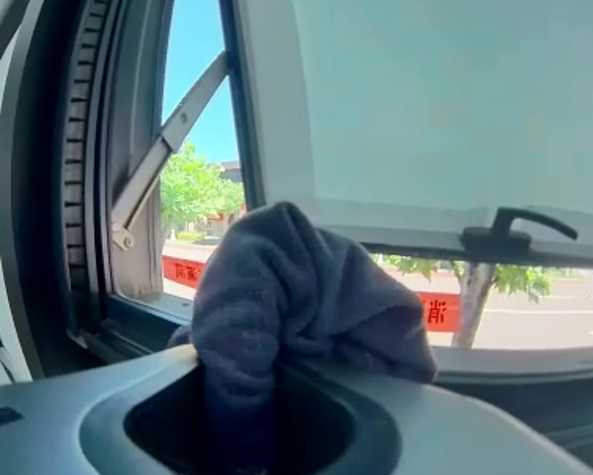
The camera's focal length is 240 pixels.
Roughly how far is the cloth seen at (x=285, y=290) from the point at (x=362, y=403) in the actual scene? Approximately 1.8 inches.
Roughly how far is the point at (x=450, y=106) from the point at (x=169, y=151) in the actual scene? Approximately 14.6 inches.
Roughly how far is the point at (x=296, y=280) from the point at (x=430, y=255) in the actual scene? Approximately 13.5 inches.
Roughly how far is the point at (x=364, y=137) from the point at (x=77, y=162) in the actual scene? Approximately 13.7 inches.
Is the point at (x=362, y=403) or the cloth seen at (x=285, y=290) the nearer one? The point at (x=362, y=403).
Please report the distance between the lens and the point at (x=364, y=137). Approximately 13.3 inches.
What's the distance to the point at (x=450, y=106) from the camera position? Approximately 11.3 inches.
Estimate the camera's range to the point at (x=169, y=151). Approximately 8.2 inches.
